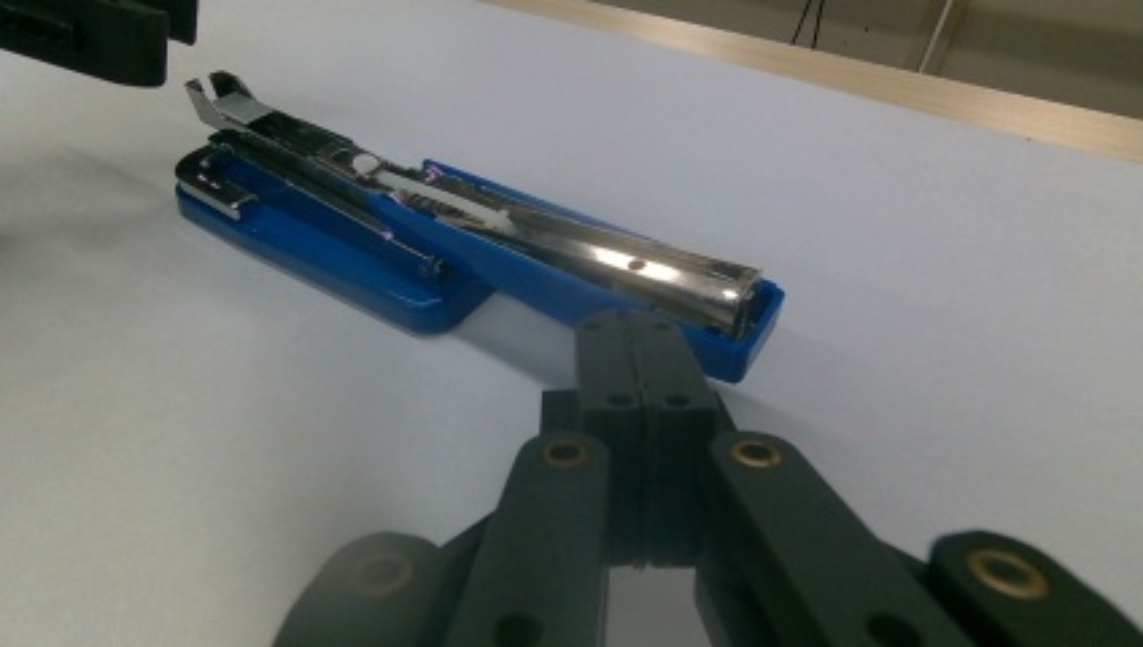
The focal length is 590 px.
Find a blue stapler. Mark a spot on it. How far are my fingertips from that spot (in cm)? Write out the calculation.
Where the fingertips would meet: pixel (616, 367), depth: about 11.2 cm
Blue stapler: pixel (413, 238), depth: about 16.5 cm
Forward = object depth - fingertip depth = 16.5 - 11.2 = 5.3 cm
Right of the fingertips: about -5.3 cm
Down from the fingertips: about -3.3 cm
Straight-line distance = sqrt(forward^2 + right^2 + down^2) = sqrt(5.3^2 + (-5.3)^2 + (-3.3)^2) = 8.2 cm
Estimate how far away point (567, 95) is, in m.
0.278
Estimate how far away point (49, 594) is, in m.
0.121
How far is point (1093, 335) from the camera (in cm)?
16.5
